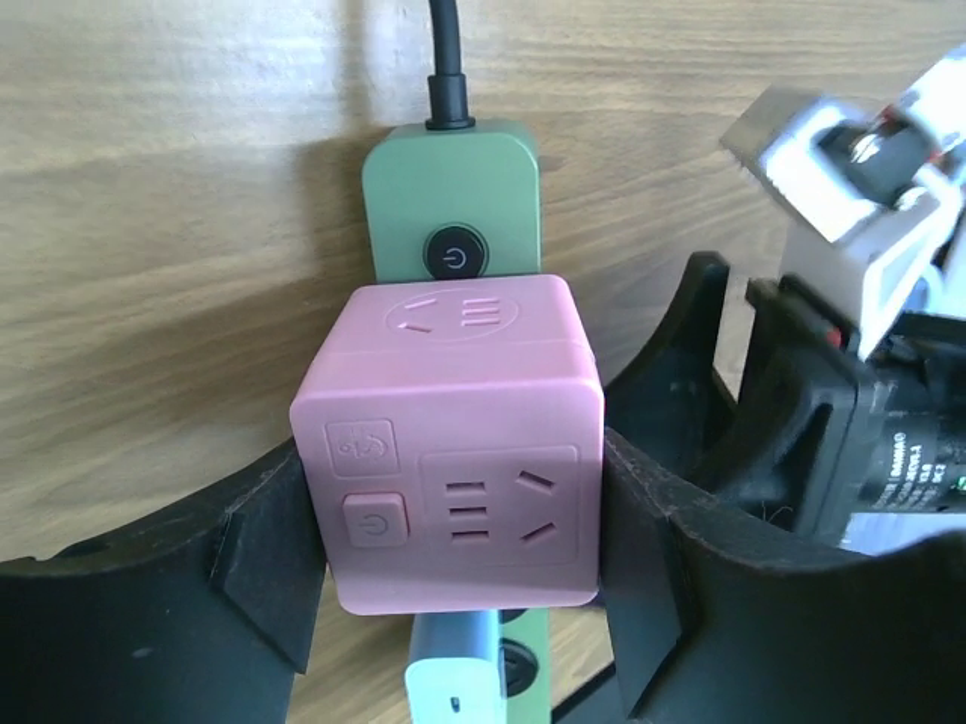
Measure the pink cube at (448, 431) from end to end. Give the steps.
True span ≈ 7.8 cm
Edges: (441, 283), (457, 610)
Span in the image = √((457 - 441)² + (610 - 283)²) = 327 px
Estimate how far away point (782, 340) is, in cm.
17.7
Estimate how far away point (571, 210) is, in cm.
23.1
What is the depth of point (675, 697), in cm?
8.3
